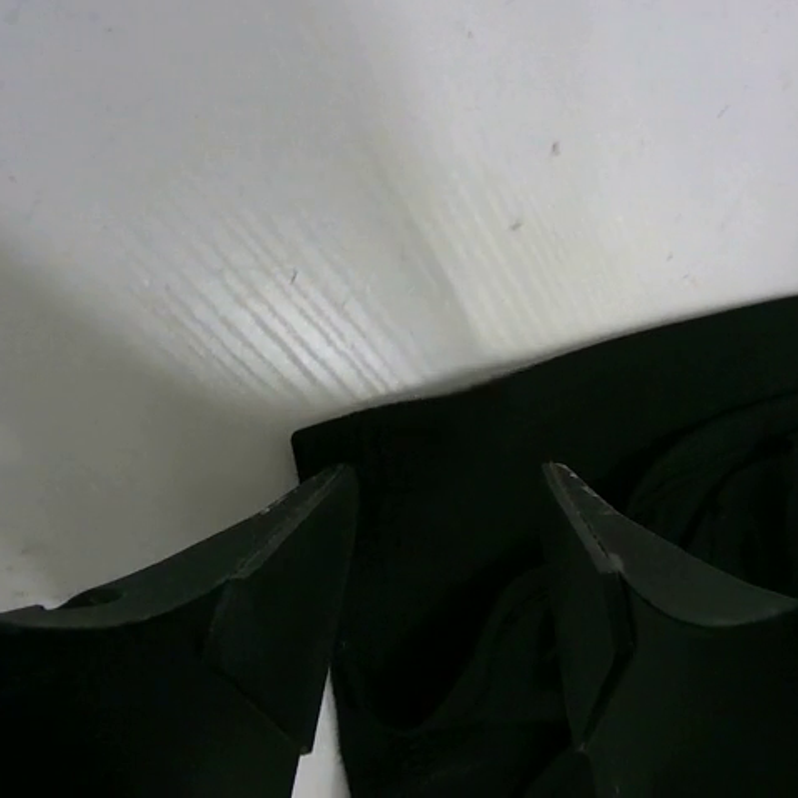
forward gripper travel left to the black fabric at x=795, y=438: 7.7 cm.
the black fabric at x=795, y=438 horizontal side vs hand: Right.
